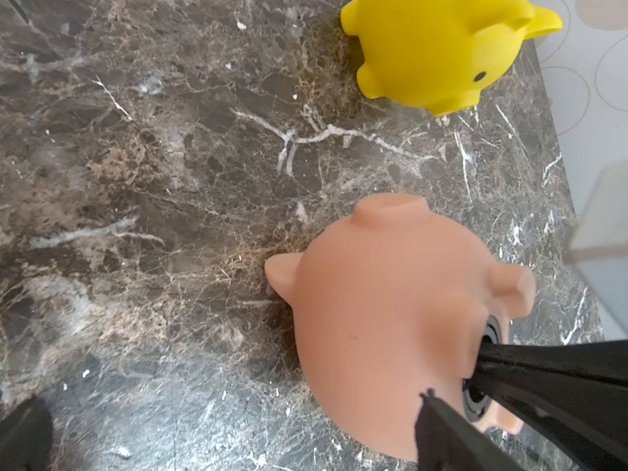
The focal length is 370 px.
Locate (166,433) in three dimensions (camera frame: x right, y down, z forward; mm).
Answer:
(-72, 90, 173)

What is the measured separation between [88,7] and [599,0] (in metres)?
0.710

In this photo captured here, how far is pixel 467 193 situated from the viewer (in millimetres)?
413

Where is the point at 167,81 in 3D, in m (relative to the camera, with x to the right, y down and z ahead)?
(-0.081, -0.081, 0.188)

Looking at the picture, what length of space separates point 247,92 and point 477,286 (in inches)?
6.29

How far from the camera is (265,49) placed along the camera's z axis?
9.51 inches

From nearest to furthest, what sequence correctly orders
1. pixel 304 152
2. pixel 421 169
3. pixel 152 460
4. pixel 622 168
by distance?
pixel 622 168
pixel 152 460
pixel 304 152
pixel 421 169

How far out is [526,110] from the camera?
54.8 cm

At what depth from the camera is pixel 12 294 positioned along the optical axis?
130 millimetres

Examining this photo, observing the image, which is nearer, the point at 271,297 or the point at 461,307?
the point at 461,307

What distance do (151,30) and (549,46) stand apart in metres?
0.673

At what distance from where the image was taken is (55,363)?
0.140m

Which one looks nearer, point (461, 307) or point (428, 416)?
point (428, 416)

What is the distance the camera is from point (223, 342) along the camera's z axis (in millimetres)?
200

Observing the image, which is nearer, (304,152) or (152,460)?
(152,460)

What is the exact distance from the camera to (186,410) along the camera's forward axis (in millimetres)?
181

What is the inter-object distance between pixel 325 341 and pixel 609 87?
655mm

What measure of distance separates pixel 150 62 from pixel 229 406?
0.594 feet

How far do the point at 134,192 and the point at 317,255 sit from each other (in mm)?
99

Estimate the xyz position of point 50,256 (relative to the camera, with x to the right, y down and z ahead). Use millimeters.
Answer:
(-115, 9, 141)

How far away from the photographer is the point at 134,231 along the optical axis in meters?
0.168

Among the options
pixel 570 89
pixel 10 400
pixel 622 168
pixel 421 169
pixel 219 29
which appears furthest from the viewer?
pixel 570 89

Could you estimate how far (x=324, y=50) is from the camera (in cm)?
28.3
